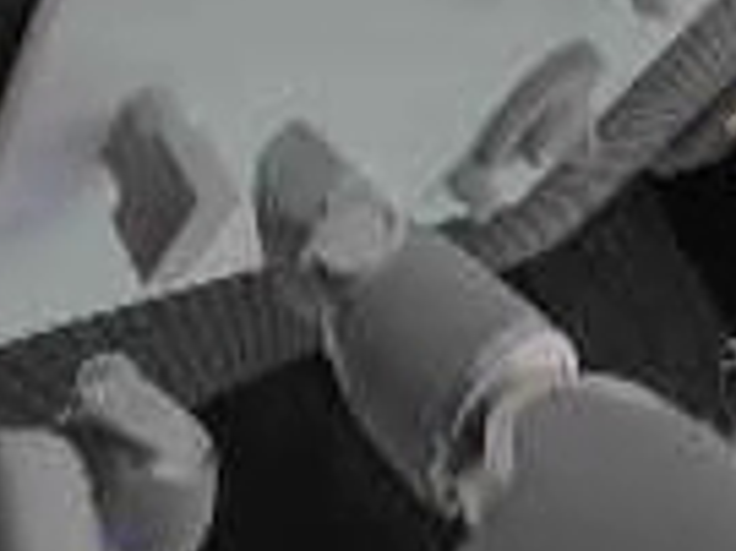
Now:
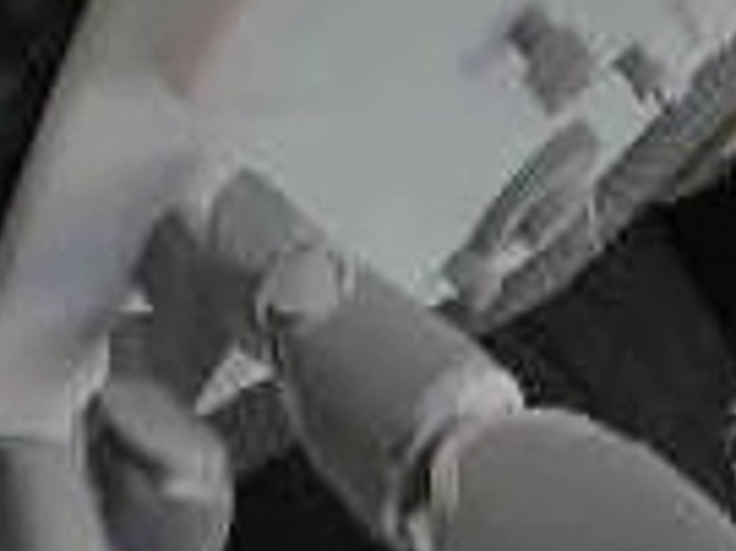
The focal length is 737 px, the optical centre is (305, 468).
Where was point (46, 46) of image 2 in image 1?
out of view
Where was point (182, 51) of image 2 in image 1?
out of view
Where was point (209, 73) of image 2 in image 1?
out of view
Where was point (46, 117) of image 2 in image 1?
out of view
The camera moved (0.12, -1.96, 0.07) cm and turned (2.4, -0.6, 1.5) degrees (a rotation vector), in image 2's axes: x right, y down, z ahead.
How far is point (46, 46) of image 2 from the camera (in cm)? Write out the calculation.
Same point in image 1: out of view, so can't triangulate
Estimated depth: about 8.8 cm
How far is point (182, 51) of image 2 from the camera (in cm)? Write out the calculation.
Same point in image 1: out of view, so can't triangulate
Estimated depth: about 8.4 cm
